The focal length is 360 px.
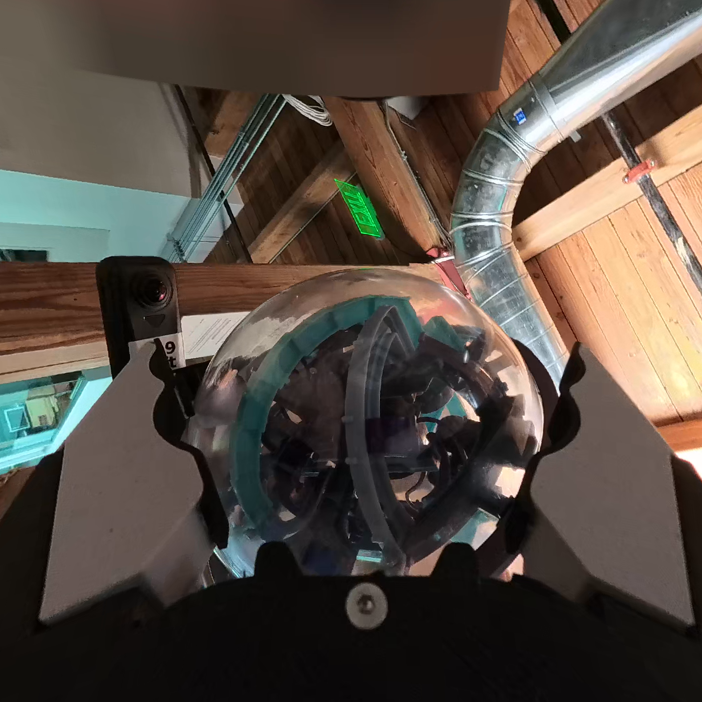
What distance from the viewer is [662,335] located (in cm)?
174.9

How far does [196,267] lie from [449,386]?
940 mm

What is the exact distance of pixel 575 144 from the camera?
1854 millimetres

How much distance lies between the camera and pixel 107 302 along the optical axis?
9.13 inches

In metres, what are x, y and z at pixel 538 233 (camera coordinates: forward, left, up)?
(1.701, -0.917, 0.567)

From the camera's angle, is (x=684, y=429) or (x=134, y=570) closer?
(x=134, y=570)

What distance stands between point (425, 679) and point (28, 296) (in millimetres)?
873

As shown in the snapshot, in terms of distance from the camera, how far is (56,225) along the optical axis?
3136 millimetres

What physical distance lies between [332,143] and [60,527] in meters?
3.333

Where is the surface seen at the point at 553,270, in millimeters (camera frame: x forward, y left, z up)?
(2020, -1180, 465)

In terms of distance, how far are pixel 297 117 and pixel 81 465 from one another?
144.25 inches

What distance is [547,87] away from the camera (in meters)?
1.231

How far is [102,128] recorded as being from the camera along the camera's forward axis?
304.9cm

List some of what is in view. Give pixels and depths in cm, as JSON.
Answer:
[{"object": "silver ribbed duct", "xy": [494, 225], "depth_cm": 147.1}, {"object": "green lit sign", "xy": [357, 209], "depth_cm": 219.9}, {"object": "dark wood beam", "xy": [18, 304], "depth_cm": 66.0}, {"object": "pale teal wall", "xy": [54, 202], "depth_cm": 289.4}]

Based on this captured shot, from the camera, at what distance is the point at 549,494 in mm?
67

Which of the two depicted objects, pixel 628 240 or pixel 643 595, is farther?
pixel 628 240

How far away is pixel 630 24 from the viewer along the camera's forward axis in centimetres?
106.9

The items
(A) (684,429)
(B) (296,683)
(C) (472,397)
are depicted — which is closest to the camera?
(B) (296,683)
